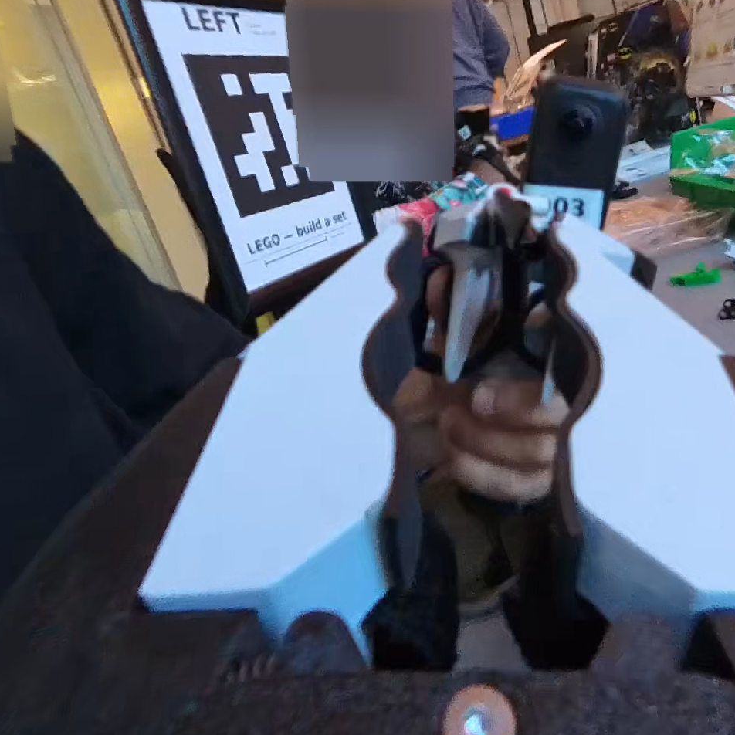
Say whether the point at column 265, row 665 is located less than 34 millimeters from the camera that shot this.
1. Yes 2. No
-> 2
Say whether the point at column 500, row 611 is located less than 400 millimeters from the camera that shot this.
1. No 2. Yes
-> 2
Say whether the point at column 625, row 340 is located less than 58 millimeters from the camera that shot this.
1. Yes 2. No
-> 2
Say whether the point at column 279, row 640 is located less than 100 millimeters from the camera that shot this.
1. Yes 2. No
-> 1
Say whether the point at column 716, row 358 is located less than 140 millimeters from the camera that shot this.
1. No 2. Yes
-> 2
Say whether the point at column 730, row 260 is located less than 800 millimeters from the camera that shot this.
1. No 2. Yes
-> 2
